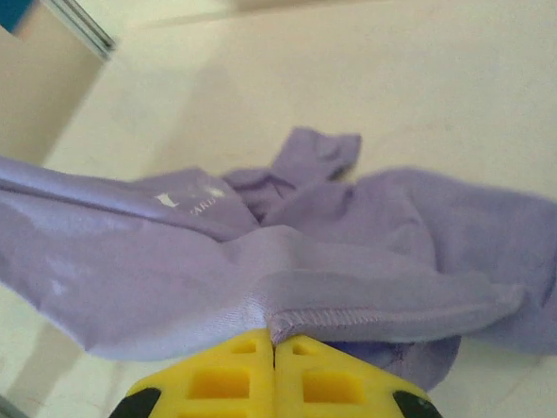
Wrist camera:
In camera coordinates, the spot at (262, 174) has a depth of 46.1 centimetres.
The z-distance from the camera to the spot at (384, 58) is 49.4 centimetres.
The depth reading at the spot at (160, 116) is 62.8 centimetres.
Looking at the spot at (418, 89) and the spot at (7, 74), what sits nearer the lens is the spot at (418, 89).
